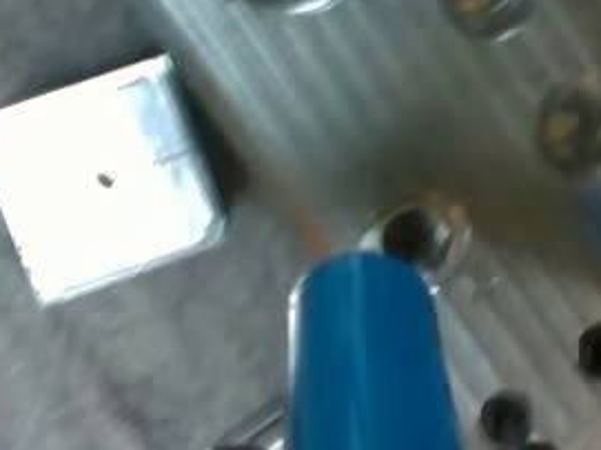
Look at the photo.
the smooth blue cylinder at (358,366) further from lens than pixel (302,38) no
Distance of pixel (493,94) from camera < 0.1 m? no
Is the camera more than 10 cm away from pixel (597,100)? yes
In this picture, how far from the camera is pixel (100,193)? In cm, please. 27.0 cm, roughly.
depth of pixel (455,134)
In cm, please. It's roughly 24.3 cm from the lens.
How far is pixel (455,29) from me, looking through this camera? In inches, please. About 9.4 in.
